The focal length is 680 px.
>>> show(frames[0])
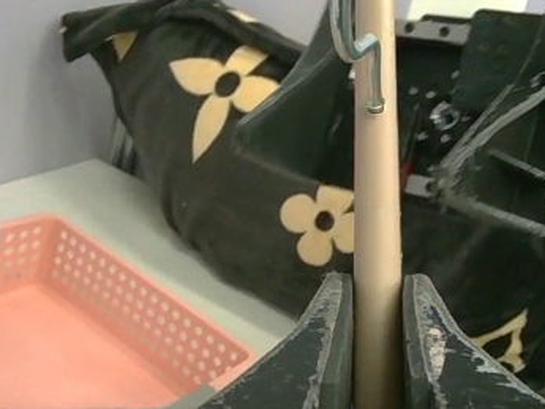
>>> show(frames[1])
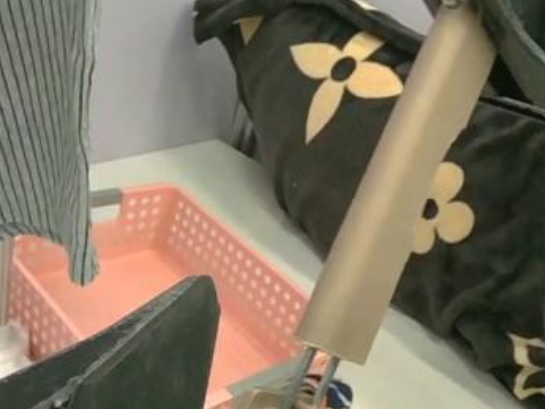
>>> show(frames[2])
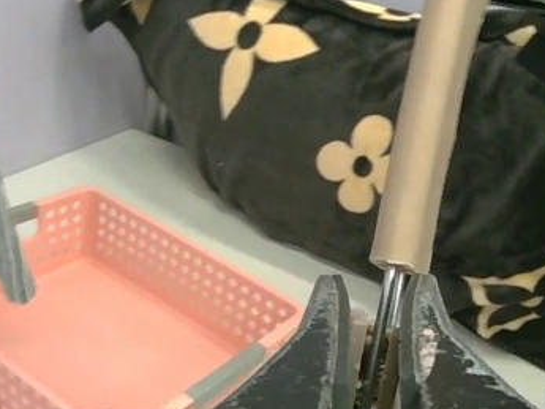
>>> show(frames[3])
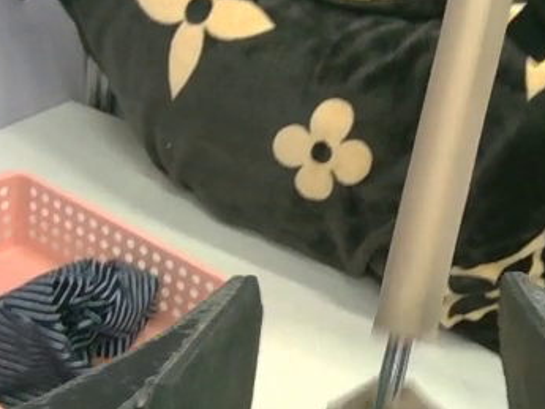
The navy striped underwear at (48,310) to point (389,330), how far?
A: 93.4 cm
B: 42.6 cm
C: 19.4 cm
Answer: B
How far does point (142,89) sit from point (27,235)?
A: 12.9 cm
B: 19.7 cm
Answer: B
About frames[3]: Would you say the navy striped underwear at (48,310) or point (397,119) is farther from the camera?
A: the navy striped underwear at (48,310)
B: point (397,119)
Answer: B
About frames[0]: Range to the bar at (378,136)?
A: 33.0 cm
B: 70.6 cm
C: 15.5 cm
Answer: C
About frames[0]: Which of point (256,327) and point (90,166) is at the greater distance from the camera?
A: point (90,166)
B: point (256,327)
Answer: A
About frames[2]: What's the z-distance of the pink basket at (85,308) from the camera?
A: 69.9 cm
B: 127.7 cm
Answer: A
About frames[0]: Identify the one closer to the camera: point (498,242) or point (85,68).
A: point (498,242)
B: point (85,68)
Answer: A
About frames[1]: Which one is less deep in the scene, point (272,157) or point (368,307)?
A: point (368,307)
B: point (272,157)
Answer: A
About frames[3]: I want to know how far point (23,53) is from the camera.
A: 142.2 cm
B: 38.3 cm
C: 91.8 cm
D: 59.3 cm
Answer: C
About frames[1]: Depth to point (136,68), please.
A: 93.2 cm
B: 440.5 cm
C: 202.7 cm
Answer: A
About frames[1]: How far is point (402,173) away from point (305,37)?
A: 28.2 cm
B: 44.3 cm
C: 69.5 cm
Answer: C
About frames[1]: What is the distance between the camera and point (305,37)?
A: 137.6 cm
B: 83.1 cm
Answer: B
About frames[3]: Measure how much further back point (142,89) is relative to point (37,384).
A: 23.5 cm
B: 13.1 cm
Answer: A
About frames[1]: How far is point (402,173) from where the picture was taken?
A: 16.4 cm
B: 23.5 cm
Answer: A
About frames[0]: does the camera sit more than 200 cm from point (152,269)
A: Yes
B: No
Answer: B
